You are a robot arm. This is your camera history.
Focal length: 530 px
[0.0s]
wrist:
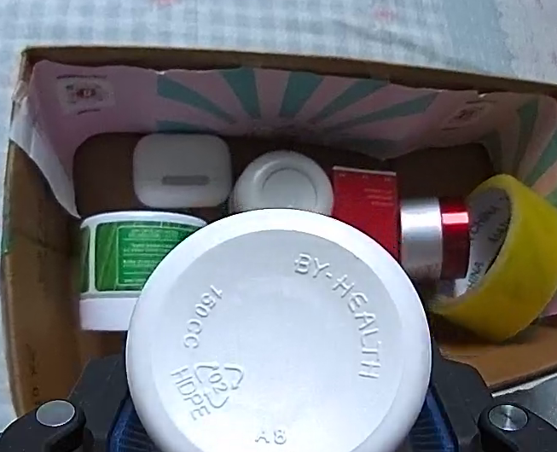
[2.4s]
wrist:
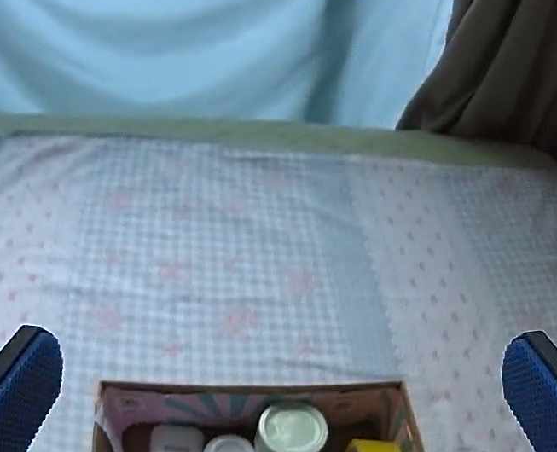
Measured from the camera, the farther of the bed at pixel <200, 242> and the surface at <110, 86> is the surface at <110, 86>.
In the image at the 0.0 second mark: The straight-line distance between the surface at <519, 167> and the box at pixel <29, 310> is 31.2 centimetres.
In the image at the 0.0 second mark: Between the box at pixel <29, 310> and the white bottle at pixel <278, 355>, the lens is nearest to the white bottle.
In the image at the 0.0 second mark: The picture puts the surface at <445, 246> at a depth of 29.2 centimetres.
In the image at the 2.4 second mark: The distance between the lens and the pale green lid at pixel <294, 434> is 49.0 centimetres.
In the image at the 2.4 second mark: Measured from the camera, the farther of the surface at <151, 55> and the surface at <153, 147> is the surface at <151, 55>.
